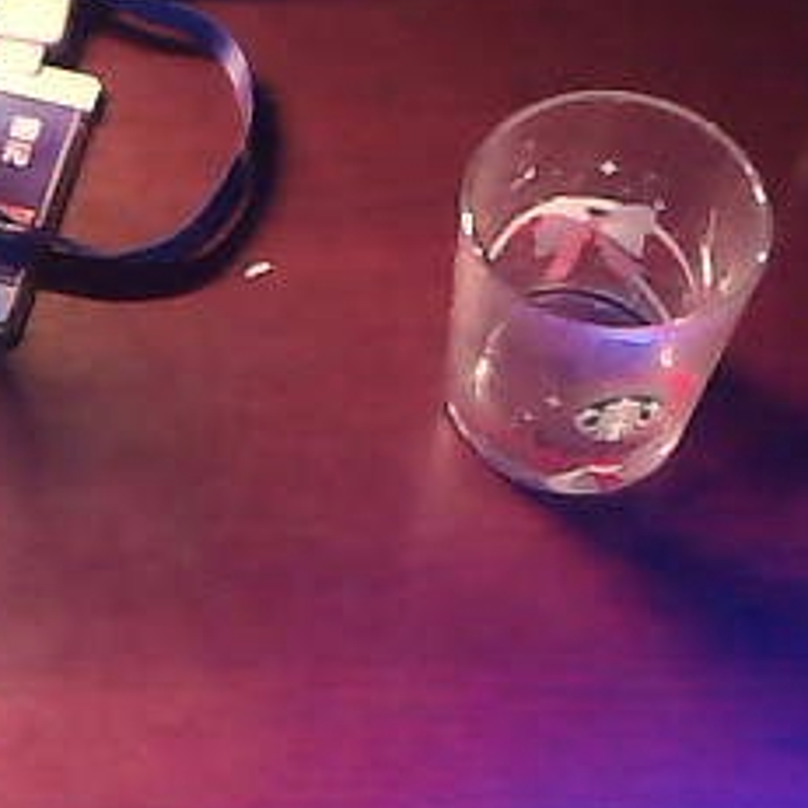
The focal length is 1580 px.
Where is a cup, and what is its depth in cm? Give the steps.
Pixel: (606, 295)
Edges: (593, 494), (626, 94)
Size in pixels = sqrt((626 - 593)^2 + (494 - 94)^2) = 401 px
True size: about 11.4 cm
Depth = focal length * true size / size in pixels = 1580 * 11.4 / 401 = 44.9 cm
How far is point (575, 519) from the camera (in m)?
0.460
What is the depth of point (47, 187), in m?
0.507
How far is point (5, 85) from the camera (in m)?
0.524
